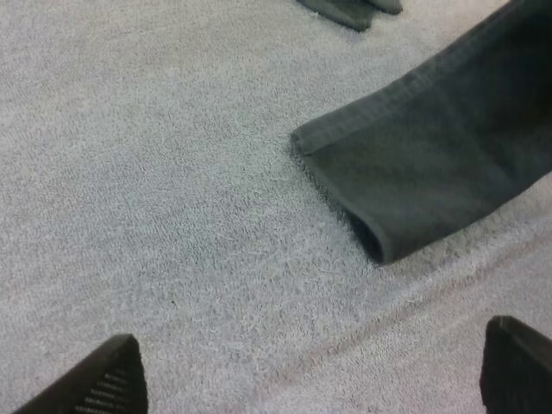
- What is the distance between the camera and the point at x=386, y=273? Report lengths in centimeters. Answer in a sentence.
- The point at x=386, y=273 lies at roughly 38.7 centimeters from the camera.
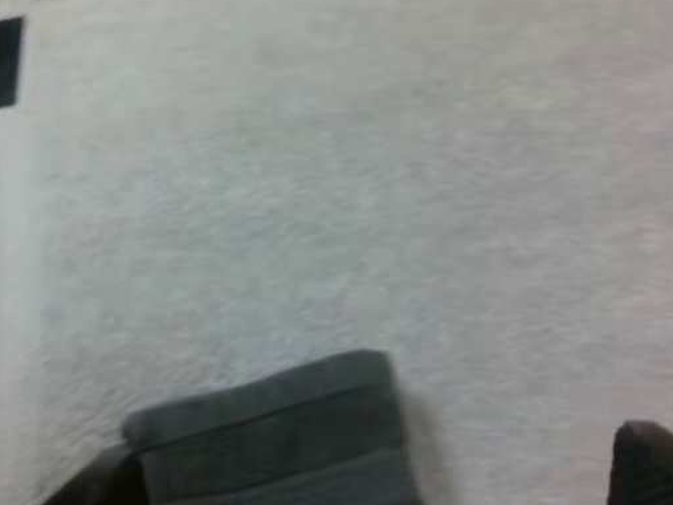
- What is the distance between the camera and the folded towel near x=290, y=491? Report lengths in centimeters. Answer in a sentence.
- The folded towel near x=290, y=491 lies at roughly 35.2 centimeters from the camera.
